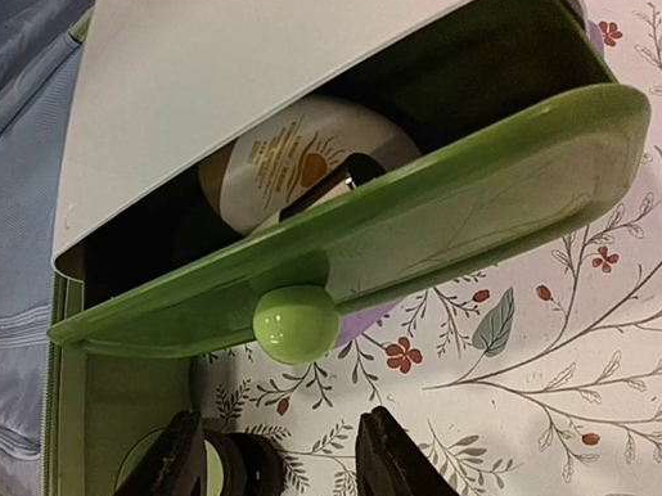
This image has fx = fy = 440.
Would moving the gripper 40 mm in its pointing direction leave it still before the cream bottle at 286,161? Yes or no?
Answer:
yes
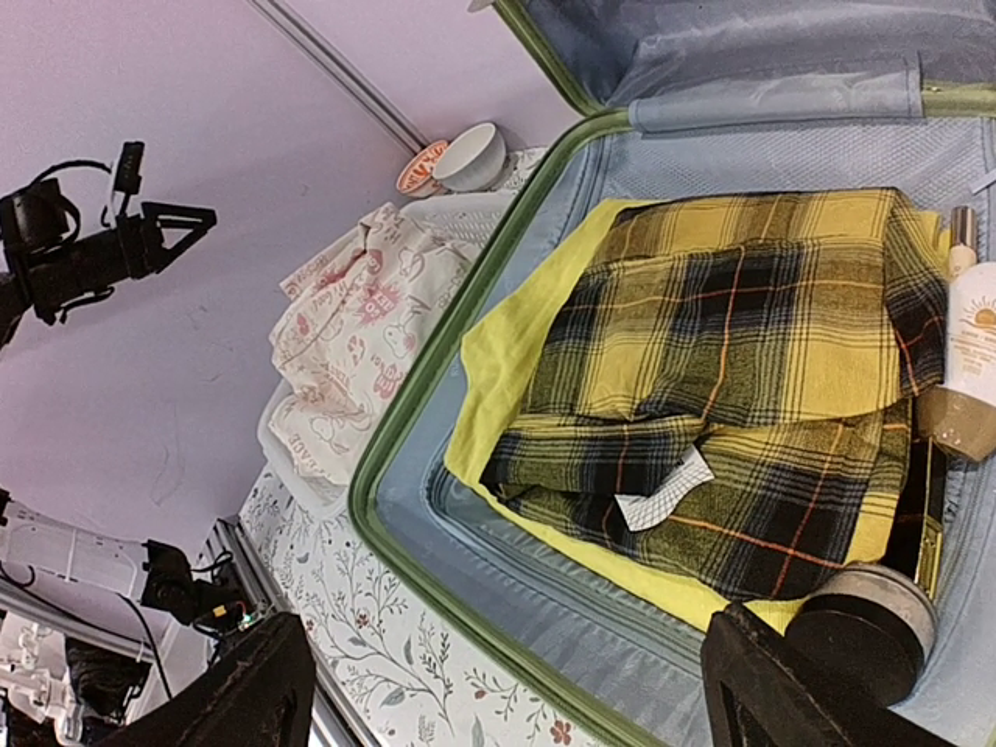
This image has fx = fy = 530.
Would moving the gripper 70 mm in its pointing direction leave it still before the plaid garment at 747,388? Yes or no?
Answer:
yes
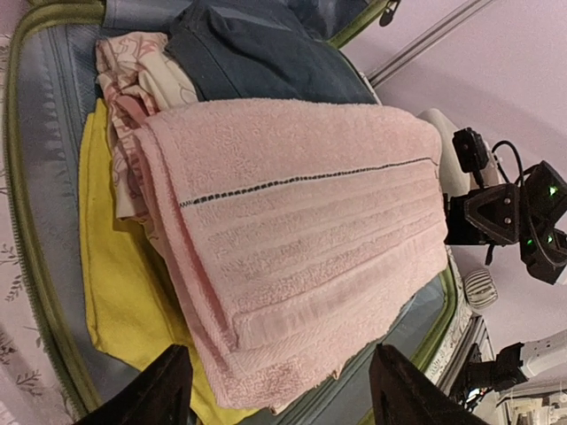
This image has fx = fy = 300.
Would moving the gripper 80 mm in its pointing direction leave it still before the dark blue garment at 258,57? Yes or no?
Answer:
yes
